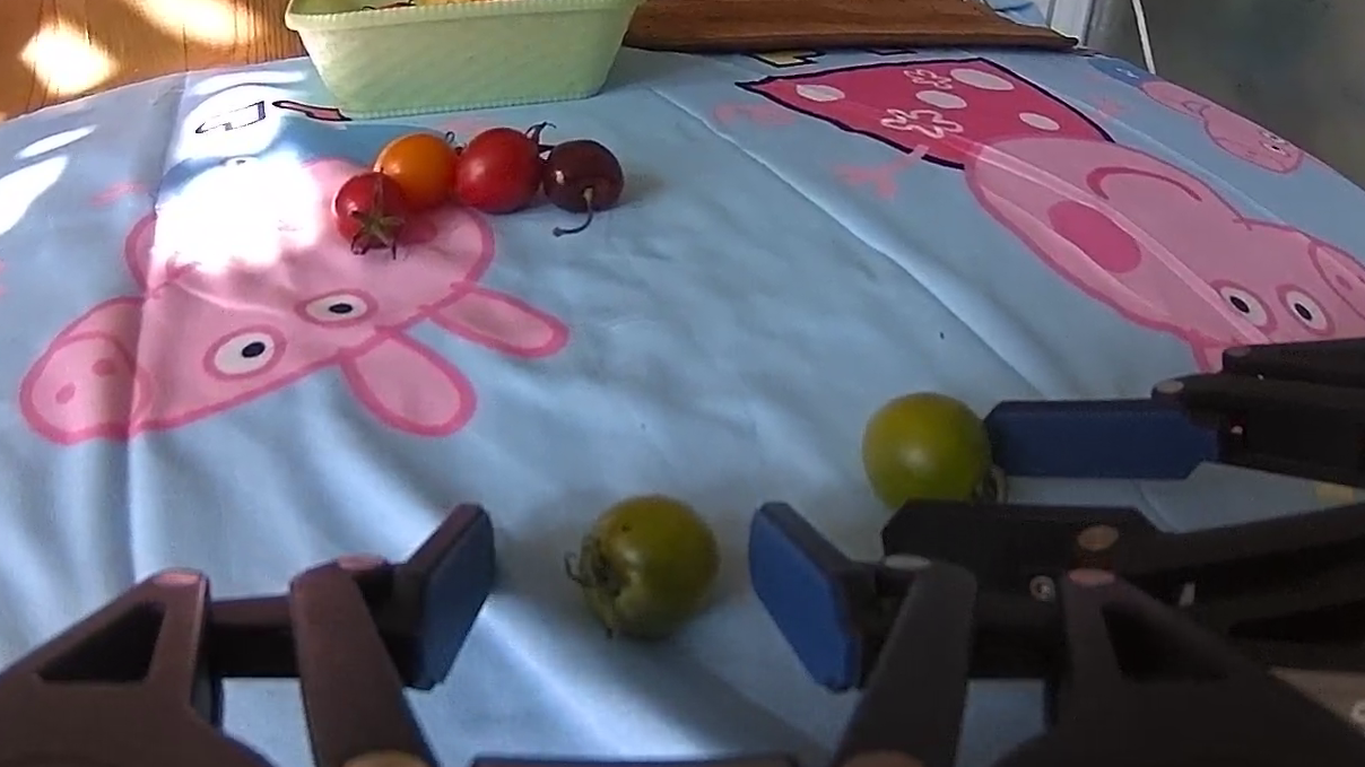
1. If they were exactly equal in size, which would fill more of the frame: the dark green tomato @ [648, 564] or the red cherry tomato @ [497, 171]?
The dark green tomato.
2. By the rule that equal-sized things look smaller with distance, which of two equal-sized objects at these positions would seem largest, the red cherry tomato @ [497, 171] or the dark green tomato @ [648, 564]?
The dark green tomato.
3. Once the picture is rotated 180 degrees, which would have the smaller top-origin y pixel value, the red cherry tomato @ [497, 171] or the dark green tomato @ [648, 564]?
The dark green tomato.
